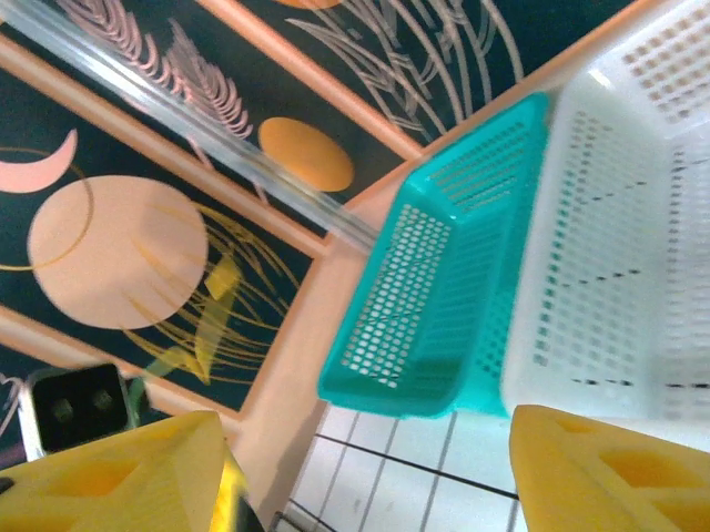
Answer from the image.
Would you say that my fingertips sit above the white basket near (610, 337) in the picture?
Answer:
No.
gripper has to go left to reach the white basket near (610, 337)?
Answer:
no
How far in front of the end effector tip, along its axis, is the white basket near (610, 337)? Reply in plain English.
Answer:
The approach-axis offset between the TCP and the white basket near (610, 337) is 7.5 inches.
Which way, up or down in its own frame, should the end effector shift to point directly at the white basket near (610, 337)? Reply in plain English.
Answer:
In the gripper's own frame, the vertical direction toward the white basket near (610, 337) is down.
